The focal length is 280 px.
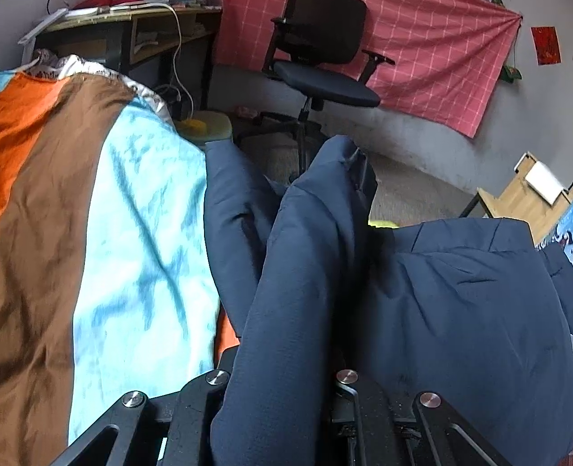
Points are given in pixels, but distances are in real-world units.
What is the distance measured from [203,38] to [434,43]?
1.327 m

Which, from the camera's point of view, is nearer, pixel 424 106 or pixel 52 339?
pixel 52 339

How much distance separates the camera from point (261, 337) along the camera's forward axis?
82 mm

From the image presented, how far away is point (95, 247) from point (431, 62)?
189.1cm

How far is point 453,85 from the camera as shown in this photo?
140.8 centimetres

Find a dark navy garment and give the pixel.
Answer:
(457, 301)

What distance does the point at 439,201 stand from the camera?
67.59 inches

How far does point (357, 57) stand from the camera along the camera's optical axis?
128.4 centimetres

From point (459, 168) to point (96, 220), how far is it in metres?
2.302

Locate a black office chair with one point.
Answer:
(322,57)

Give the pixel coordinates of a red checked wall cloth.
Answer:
[412,31]

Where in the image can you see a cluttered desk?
[134, 31]

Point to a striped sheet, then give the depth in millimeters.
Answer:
(53, 229), 257 millimeters

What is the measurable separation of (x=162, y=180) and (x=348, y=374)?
0.330 m

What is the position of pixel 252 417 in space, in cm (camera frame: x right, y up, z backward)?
(-0.9, -4.7, -5.9)

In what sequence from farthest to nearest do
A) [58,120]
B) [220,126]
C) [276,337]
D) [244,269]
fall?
[220,126] > [58,120] > [244,269] > [276,337]

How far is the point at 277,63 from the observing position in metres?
1.070

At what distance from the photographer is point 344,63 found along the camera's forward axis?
1.297 m

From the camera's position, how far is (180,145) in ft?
1.226

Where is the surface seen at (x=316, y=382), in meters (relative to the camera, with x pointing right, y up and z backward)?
(0.009, -0.043, -0.072)

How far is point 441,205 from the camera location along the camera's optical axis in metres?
1.689

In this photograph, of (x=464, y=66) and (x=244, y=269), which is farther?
(x=464, y=66)
